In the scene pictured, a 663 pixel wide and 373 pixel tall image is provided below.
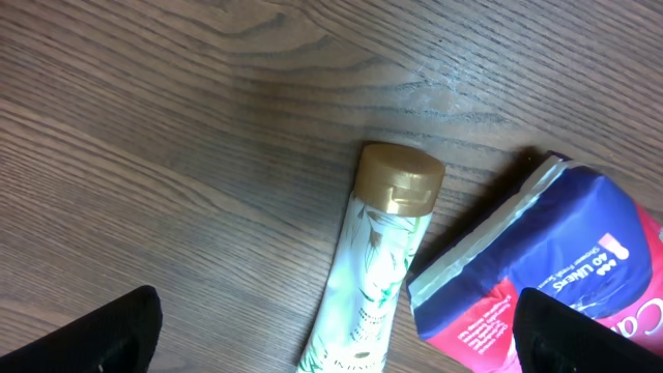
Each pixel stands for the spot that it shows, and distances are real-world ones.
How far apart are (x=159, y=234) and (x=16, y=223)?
0.370ft

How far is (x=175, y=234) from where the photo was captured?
0.814 feet

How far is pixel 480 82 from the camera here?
0.202m

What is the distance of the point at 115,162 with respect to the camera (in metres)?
0.233

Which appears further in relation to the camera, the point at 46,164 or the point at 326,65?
the point at 46,164

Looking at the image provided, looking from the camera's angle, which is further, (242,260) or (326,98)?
(242,260)

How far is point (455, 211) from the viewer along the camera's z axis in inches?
8.99

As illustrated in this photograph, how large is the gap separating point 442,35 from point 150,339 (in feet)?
0.662

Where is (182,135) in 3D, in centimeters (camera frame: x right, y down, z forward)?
(-10.0, -3.5, 22.4)

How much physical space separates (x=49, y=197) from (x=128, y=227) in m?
0.062

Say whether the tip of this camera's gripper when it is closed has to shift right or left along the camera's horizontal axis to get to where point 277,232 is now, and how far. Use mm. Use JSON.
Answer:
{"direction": "left", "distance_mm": 39}

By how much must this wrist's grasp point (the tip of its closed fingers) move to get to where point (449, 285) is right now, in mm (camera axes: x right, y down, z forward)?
(70, 24, 104)

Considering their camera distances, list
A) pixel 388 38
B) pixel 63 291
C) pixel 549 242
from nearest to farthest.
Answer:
pixel 549 242, pixel 388 38, pixel 63 291

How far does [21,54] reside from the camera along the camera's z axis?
215 mm

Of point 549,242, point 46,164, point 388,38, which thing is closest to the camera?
point 549,242

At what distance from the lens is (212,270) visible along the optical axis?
25.6 centimetres

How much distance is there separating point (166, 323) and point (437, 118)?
0.865 feet

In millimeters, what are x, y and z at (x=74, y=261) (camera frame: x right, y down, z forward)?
(-203, 58, 262)

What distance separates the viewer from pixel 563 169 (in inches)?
7.08

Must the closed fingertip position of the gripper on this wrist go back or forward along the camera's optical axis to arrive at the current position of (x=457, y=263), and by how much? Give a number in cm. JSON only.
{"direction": "forward", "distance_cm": 10.6}

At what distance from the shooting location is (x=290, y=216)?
0.237 metres

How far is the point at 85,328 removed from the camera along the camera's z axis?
6.8 centimetres

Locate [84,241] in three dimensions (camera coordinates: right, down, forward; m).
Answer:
(-0.190, 0.042, 0.256)

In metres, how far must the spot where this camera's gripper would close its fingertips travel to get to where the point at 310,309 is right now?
0.177

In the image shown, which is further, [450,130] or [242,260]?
[242,260]

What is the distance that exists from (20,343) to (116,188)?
0.188 metres

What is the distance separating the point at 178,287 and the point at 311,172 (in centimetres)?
14.3
